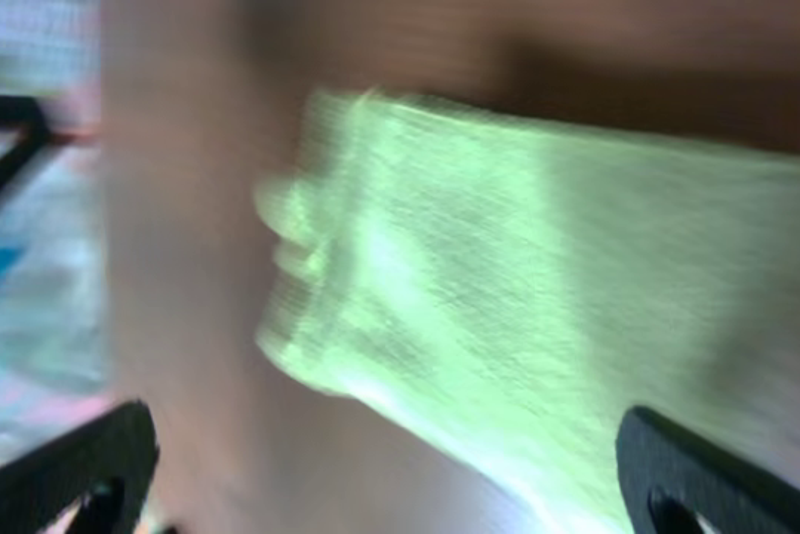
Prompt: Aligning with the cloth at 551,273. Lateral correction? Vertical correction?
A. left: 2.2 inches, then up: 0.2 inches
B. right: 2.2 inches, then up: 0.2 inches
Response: B

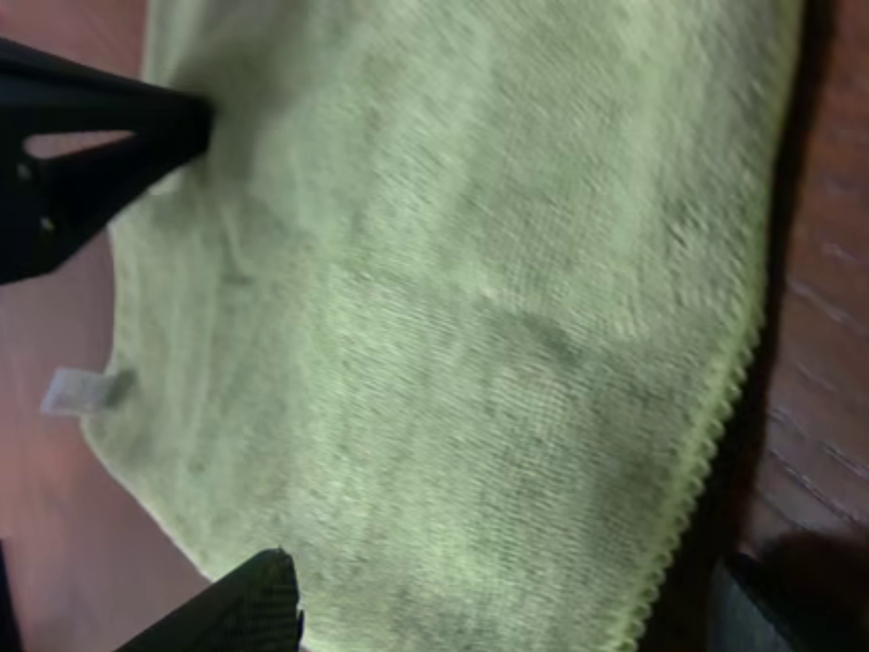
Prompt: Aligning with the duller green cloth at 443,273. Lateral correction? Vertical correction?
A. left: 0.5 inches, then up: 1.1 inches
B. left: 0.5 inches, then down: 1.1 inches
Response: A

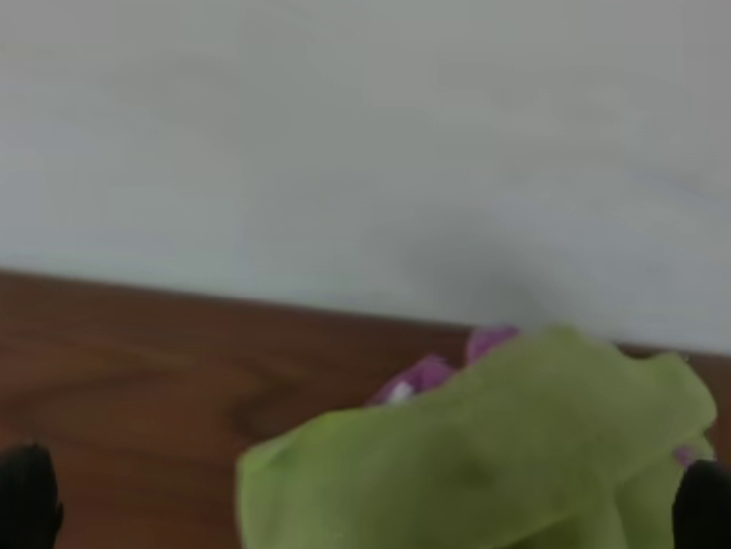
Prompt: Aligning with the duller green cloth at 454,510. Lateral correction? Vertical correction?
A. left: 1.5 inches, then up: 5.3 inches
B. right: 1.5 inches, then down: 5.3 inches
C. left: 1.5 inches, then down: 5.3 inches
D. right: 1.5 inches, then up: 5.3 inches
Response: B

